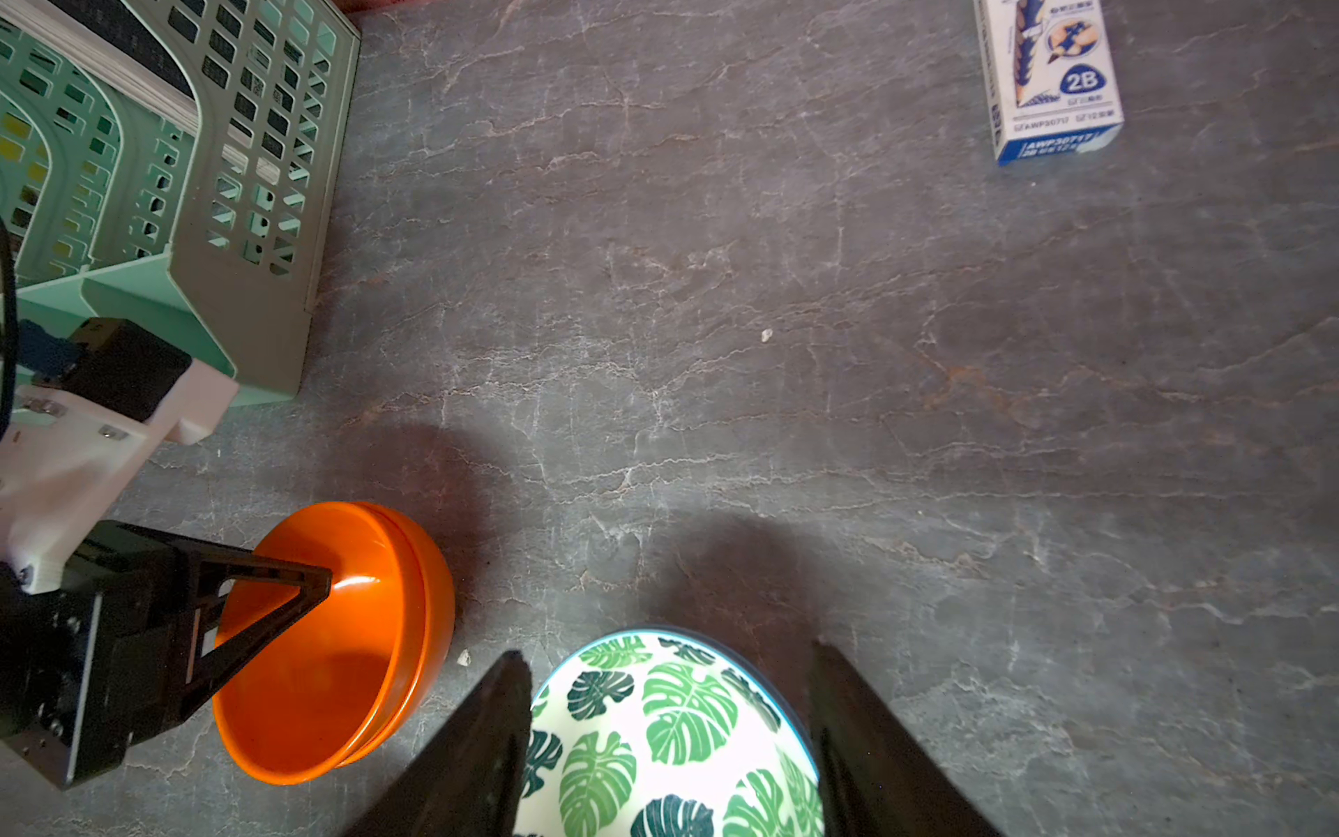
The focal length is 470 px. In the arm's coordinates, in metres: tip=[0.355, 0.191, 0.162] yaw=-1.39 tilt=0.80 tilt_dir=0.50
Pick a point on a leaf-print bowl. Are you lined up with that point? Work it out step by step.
Leaf-print bowl: pixel (653, 740)
Going straight down, the gripper lands at: (753, 608)
Offset right in the picture ≈ -0.044 m
Offset up in the picture ≈ -0.051 m
Picture right, in the arm's axes = (cos(yaw), sin(yaw)) = (cos(-1.39), sin(-1.39)) = (0.180, -0.984)
Picture up, in the arm's axes = (-sin(yaw), cos(yaw)) = (0.984, 0.180)
Move = offset right × picture right + offset up × picture up = -0.044 × (0.180, -0.984) + (-0.051) × (0.984, 0.180) = (-0.058, 0.034) m
New position = tip + move = (0.355, 0.191) + (-0.058, 0.034) = (0.297, 0.225) m
Distance to move = √((-0.058)² + 0.034²) = 0.067 m
Lined up (within 0.02 m)? 0.067 ≥ 0.02, so no
